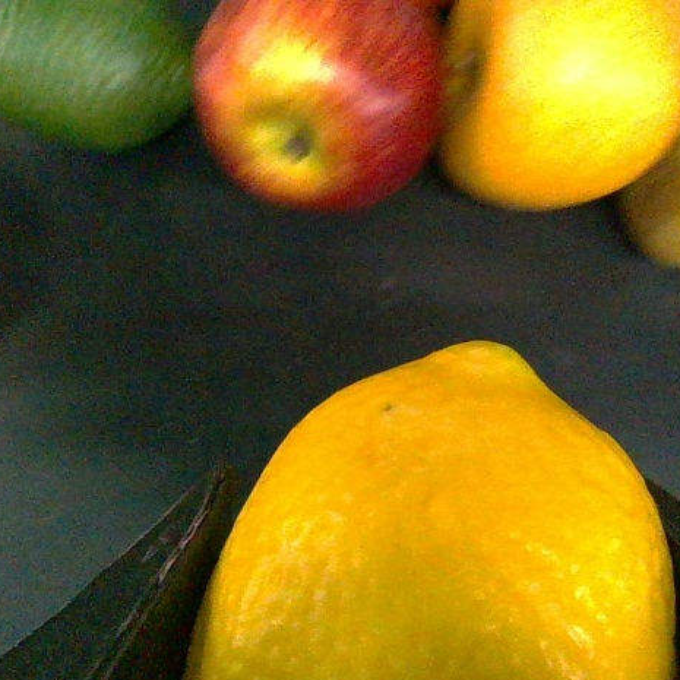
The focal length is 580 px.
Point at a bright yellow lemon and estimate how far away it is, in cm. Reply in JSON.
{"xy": [440, 543], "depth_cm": 6.3}
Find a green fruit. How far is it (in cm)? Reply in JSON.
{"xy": [66, 66], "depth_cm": 18.6}
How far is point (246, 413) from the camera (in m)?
0.203
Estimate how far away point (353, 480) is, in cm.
6.9
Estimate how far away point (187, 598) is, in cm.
7.7
